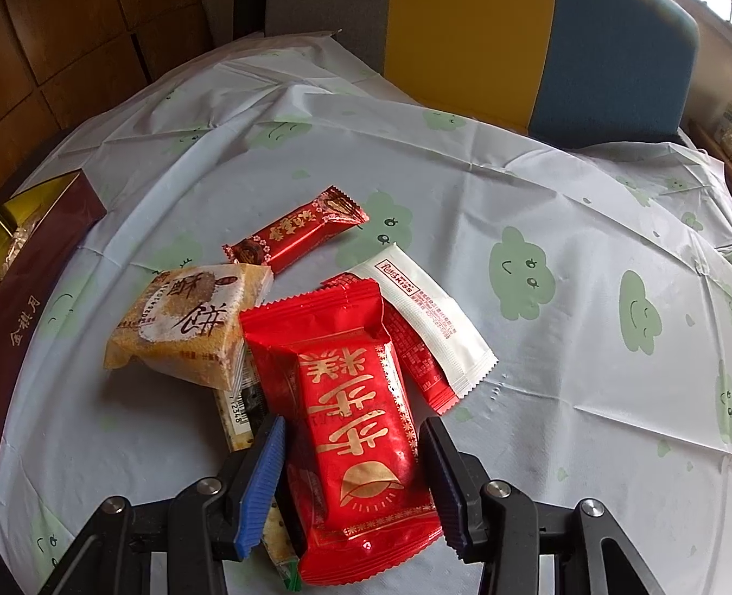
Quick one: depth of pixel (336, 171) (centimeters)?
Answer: It's about 22.8 centimeters away.
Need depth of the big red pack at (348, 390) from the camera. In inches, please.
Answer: About 4.3 inches.
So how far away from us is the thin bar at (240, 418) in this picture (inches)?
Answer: Looks like 4.7 inches.
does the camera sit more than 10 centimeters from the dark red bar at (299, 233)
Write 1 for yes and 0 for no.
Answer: 1
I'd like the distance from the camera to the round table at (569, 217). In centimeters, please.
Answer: 21.2 centimeters from the camera.
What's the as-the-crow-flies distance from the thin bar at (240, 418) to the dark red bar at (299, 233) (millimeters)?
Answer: Somewhere around 101 millimeters.
